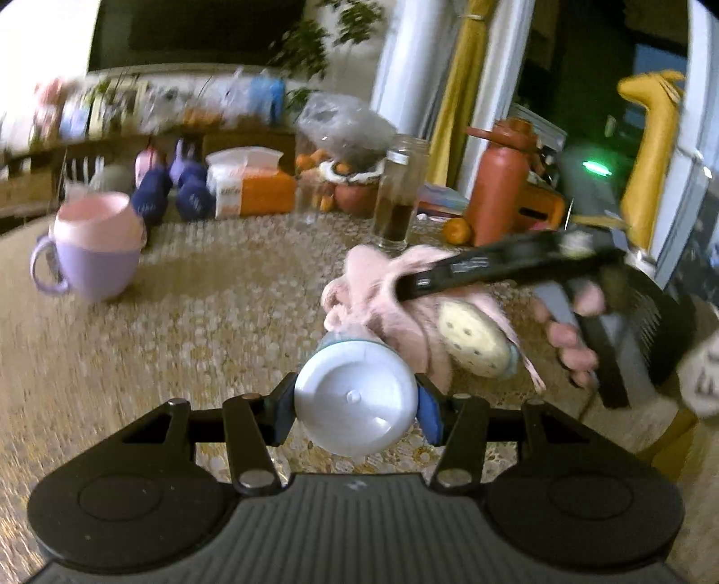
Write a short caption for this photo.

A black gripper holds a round white object above a cluttered table while another handheld device reaches in from the right.

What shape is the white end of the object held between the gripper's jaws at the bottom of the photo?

Round, like a disc

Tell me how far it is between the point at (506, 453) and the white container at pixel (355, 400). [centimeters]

~19.5 centimeters

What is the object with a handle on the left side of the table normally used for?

Drinking beverages

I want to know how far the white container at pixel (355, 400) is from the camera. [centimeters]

~11.7 centimeters

